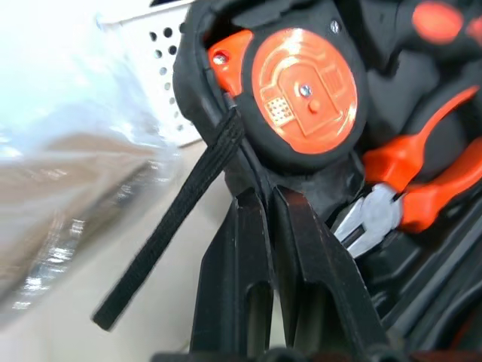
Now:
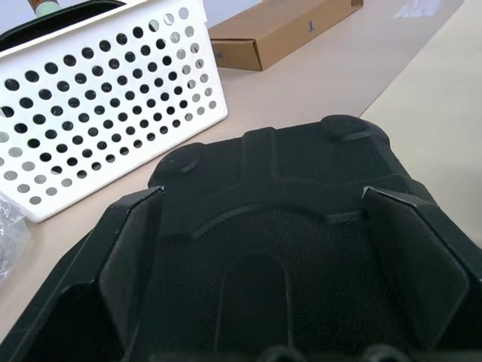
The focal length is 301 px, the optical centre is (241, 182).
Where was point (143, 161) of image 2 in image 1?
hidden
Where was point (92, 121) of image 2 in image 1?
hidden
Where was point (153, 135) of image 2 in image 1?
hidden
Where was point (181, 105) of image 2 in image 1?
hidden
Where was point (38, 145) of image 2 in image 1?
hidden
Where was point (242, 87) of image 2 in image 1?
hidden
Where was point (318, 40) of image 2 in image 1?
hidden
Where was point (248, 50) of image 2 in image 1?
hidden
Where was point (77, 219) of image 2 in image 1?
hidden
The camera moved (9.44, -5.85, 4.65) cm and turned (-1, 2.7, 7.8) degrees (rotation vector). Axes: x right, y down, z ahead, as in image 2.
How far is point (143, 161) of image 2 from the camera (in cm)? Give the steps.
Match in image 1: hidden, so can't triangulate
Depth ≈ 30.5 cm
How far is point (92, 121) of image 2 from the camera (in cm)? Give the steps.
Match in image 1: hidden, so can't triangulate
Depth ≈ 26.4 cm
